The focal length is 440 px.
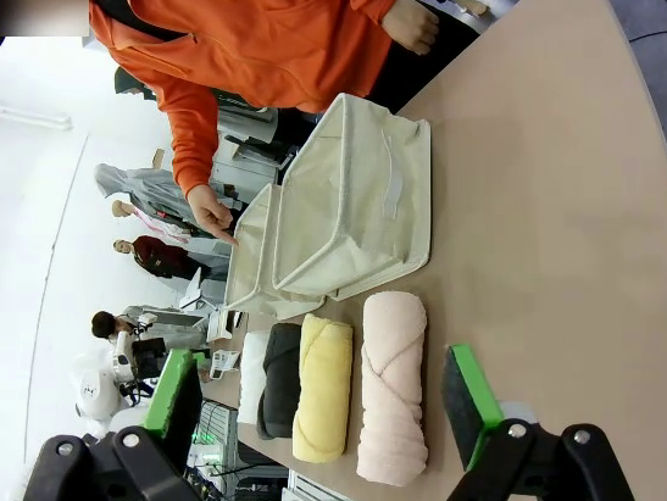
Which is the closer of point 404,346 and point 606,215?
point 606,215

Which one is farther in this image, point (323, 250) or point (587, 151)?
point (323, 250)

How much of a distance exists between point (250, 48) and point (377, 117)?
0.911ft

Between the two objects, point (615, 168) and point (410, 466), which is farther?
point (410, 466)

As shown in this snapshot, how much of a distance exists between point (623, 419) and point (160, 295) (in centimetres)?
552.7

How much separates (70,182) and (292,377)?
500.3 cm

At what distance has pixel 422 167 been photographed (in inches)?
22.44

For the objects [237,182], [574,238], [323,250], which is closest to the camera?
[574,238]

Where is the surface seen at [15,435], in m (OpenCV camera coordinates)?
(-3.518, 2.076, 3.667)

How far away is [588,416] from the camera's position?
0.289 m

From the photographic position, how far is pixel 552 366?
1.101 feet

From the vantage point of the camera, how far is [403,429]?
0.445 meters

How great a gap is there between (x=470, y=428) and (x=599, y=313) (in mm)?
263

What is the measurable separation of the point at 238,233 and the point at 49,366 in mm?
4591

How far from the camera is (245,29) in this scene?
652 mm

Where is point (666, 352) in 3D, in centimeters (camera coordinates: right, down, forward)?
(23.3, 7.3, 24.1)

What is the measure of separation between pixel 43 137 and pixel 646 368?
577.4cm

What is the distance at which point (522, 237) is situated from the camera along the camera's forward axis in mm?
401

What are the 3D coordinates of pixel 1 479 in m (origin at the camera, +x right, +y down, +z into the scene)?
(-3.655, 2.560, 3.382)

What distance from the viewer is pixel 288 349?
2.538 ft

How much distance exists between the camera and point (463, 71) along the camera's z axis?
1.759 ft

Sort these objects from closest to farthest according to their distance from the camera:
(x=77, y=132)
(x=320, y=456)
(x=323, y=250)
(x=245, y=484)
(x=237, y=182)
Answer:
(x=323, y=250) → (x=320, y=456) → (x=245, y=484) → (x=237, y=182) → (x=77, y=132)

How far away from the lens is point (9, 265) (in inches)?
160.56
